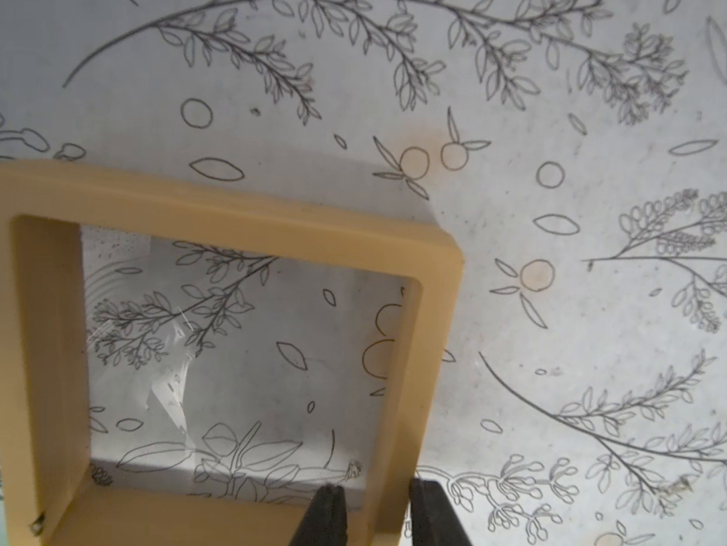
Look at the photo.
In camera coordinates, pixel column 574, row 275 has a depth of 0.101 metres.
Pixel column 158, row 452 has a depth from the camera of 0.113 metres.
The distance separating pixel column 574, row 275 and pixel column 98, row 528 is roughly 0.136 metres.
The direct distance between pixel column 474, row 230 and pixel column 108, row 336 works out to 0.094 metres.
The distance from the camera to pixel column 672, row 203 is 0.096 metres.
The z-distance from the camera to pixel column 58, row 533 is 0.103 metres.
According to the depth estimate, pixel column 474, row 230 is 0.097 metres from the camera.
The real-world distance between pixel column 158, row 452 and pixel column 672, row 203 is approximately 0.146 metres.
